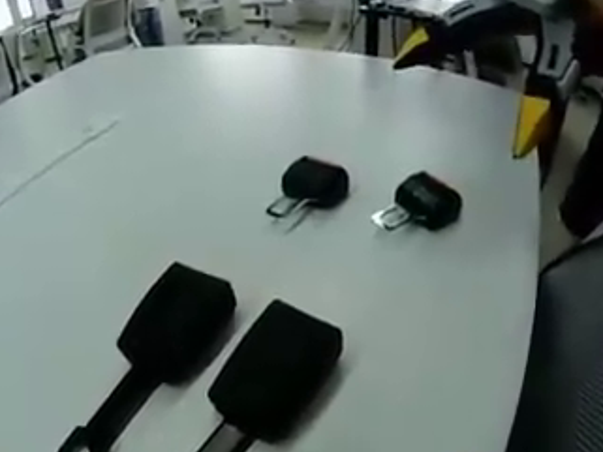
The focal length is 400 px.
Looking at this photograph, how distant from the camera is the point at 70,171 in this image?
419 millimetres

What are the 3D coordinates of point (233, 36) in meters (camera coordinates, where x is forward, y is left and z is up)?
(3.454, 0.559, 1.819)

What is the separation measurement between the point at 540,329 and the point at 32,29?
3674mm

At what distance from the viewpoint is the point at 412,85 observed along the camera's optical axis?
59.9 centimetres

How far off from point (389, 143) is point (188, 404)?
34.6 centimetres

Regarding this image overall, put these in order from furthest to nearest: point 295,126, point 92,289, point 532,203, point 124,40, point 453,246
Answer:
1. point 124,40
2. point 295,126
3. point 532,203
4. point 453,246
5. point 92,289

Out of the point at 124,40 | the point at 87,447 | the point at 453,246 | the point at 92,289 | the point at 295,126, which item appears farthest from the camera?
the point at 124,40

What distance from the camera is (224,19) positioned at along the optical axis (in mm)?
3643

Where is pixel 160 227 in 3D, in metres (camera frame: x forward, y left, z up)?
(0.331, 0.122, 0.000)

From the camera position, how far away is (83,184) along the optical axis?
1.294ft

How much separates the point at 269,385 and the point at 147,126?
41.8 cm

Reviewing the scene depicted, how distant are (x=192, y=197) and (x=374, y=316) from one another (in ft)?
0.665

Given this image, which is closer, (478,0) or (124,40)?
(478,0)

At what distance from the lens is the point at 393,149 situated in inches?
16.99

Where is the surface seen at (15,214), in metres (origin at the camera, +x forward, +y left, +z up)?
(0.359, 0.311, 0.022)

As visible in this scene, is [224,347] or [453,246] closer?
[224,347]

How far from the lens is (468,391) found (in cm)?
21.6

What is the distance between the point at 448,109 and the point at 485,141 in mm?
92

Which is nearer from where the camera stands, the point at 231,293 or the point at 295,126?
the point at 231,293

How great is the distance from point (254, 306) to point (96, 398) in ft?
0.401

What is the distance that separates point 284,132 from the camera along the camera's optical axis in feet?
1.511

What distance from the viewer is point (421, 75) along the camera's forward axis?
643mm

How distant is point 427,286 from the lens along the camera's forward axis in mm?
281
